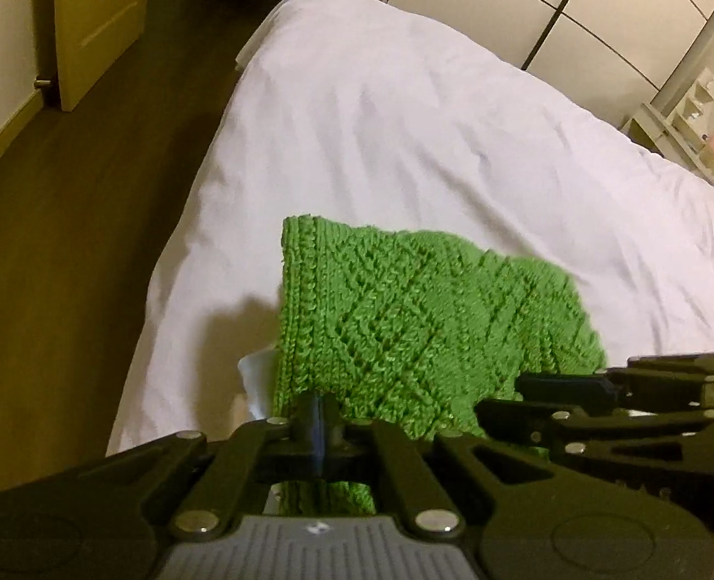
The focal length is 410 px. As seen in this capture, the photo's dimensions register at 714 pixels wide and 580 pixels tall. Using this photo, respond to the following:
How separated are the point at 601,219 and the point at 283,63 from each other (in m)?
0.45

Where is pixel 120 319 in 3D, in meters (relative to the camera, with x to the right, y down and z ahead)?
(-0.484, 0.057, 0.745)

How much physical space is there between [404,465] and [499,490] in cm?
2.1

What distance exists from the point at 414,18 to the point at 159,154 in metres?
0.75

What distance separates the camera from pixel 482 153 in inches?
17.58

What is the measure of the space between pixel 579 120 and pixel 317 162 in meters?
0.82

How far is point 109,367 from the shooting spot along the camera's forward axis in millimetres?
687

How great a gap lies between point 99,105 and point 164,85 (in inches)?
9.50

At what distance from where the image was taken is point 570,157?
622 millimetres

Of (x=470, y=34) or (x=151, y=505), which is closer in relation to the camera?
(x=151, y=505)

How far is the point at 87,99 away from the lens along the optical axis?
1.03m

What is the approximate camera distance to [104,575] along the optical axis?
0.04 m

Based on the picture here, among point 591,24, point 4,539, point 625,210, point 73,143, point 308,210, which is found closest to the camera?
point 4,539

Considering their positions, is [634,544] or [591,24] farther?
[591,24]

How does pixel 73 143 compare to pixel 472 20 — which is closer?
pixel 73 143

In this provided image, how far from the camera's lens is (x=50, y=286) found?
711 millimetres

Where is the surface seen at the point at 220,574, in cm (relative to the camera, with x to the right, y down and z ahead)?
(-1.8, 4.0, 4.5)

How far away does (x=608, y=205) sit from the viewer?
593 millimetres

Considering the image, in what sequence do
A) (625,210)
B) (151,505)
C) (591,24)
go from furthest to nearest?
1. (591,24)
2. (625,210)
3. (151,505)

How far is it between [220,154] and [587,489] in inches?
13.72

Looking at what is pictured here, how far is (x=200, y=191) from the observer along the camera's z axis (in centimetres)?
30.0

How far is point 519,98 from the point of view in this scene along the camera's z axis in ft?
2.25

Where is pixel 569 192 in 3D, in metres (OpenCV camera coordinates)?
(0.281, -0.129, 0.479)
